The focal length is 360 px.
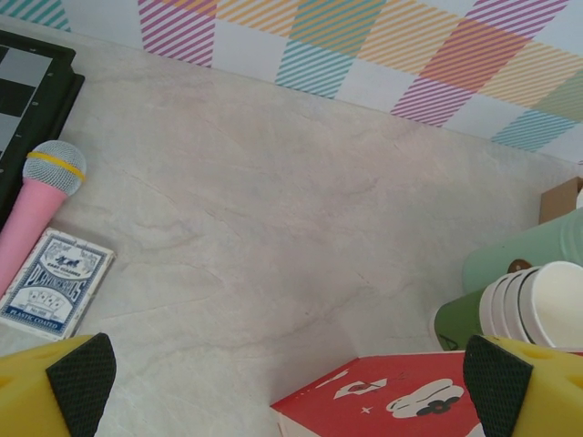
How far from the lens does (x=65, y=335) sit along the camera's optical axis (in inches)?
12.14

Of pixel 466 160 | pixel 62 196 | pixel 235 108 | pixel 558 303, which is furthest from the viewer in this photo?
pixel 466 160

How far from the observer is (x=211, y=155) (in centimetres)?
43.3

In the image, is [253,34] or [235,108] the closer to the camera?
[253,34]

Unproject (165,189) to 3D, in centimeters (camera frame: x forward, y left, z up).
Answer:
(40.1, 13.6, 3.3)

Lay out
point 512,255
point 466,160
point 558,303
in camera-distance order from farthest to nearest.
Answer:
point 466,160, point 512,255, point 558,303

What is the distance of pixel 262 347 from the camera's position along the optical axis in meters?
0.365

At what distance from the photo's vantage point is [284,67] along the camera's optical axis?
1.544 feet

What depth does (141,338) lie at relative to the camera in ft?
1.116

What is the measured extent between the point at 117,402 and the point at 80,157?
0.235 meters

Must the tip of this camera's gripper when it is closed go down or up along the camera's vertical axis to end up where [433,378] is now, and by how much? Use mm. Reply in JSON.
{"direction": "down", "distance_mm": 60}

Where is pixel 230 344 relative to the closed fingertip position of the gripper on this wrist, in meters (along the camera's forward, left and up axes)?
(0.265, 0.057, -0.090)

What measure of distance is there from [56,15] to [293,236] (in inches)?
15.35

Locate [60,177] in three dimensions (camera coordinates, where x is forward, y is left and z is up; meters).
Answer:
(0.335, 0.213, 0.040)

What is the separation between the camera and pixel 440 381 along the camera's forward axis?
0.660ft

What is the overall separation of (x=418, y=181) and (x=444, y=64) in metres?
0.152

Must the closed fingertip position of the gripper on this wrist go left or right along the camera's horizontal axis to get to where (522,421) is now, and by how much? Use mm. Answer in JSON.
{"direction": "right", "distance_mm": 48}

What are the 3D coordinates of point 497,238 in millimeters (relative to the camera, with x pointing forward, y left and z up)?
(497, -296, -27)

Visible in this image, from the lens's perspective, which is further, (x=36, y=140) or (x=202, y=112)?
(x=202, y=112)

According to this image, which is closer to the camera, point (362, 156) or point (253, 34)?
point (253, 34)

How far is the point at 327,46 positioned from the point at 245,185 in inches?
7.77

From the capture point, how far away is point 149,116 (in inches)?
16.95

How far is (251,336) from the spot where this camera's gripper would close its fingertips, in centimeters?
28.9

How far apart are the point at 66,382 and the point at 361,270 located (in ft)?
1.237

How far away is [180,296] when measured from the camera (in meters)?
0.364

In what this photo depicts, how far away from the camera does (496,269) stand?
1.329 ft

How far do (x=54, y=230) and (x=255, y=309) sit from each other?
0.211 metres
